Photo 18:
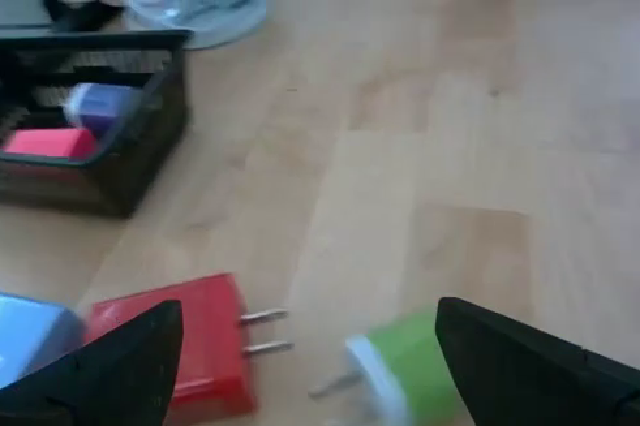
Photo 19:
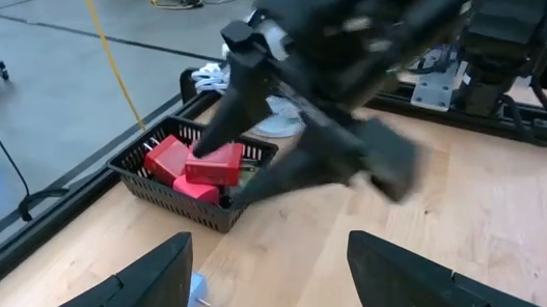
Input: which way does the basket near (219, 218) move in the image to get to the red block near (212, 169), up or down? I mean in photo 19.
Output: up
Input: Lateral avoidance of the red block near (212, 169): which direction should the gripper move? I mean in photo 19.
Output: right
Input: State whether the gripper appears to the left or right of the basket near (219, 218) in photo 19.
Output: right
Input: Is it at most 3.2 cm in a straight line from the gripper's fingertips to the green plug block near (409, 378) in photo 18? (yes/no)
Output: no
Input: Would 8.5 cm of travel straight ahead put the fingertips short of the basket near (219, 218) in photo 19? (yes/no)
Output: yes
